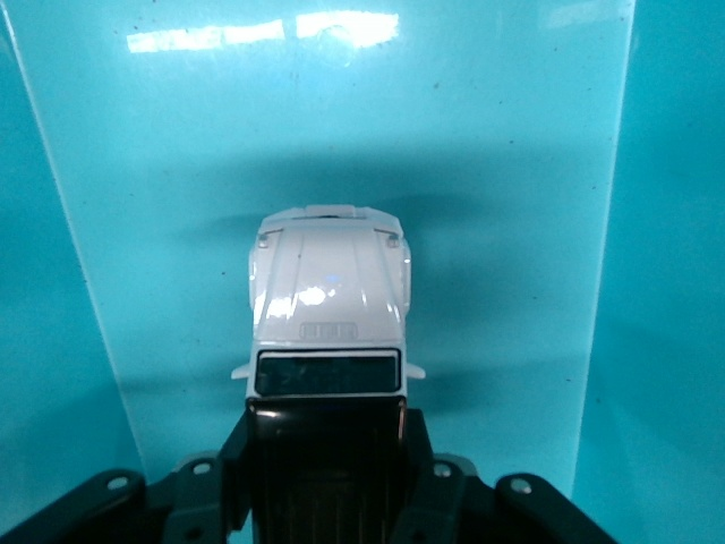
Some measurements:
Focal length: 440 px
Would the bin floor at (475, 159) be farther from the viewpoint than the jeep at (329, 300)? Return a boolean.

True

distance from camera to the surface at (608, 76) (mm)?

163

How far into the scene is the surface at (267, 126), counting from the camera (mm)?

161

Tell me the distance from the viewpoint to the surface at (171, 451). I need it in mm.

209

